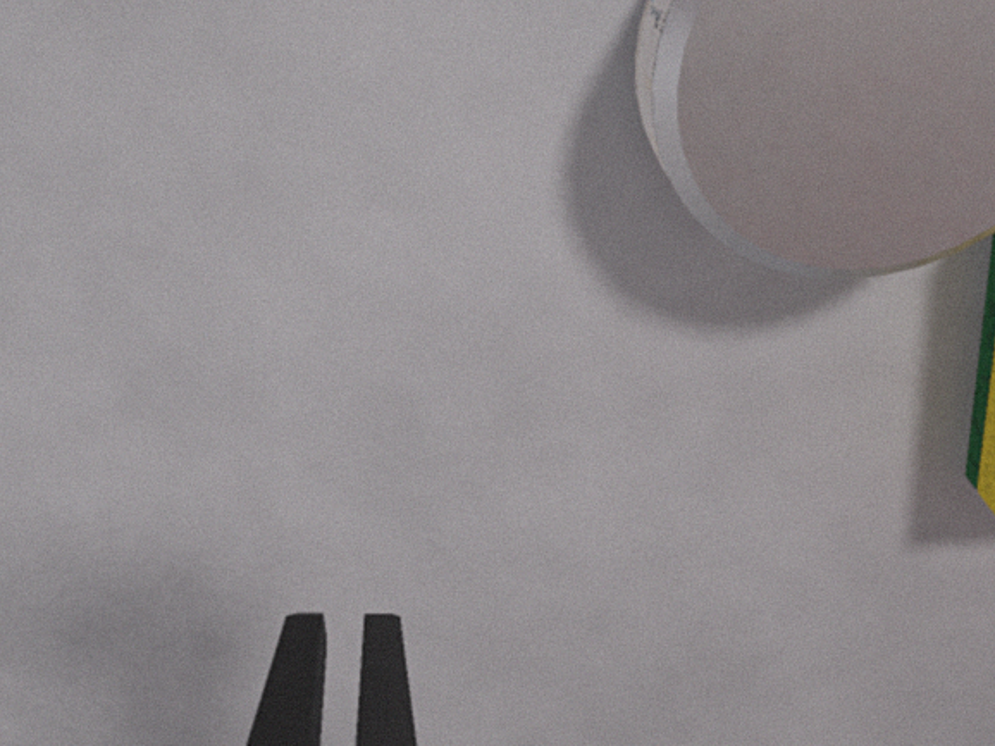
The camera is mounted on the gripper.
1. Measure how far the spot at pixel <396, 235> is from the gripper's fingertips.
12.6 cm
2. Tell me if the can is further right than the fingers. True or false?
True
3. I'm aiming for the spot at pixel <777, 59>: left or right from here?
Right
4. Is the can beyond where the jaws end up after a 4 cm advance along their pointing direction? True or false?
True
